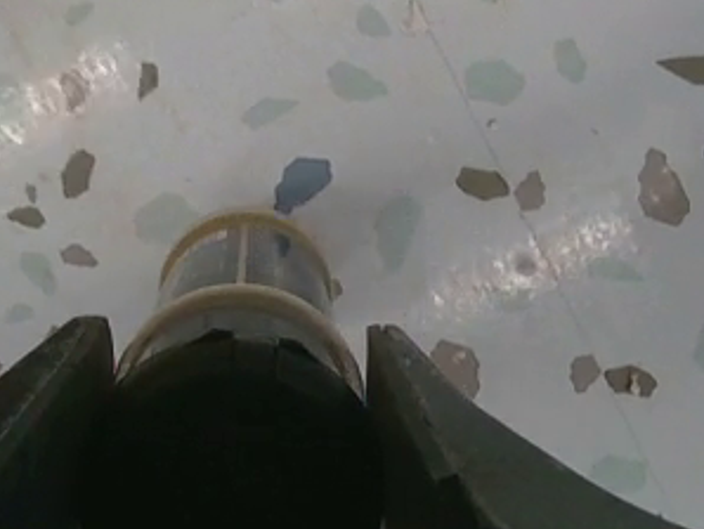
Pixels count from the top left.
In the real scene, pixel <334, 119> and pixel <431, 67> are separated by three centimetres, point to point.
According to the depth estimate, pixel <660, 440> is twenty-six centimetres from the camera.
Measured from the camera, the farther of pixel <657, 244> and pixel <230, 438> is pixel <657, 244>.
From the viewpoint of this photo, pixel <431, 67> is twenty-four centimetres away.
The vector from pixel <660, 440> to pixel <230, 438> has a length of eighteen centimetres.
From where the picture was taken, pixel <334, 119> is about twenty-four centimetres away.
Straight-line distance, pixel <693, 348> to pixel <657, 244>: three centimetres.
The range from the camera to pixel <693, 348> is twenty-five centimetres.
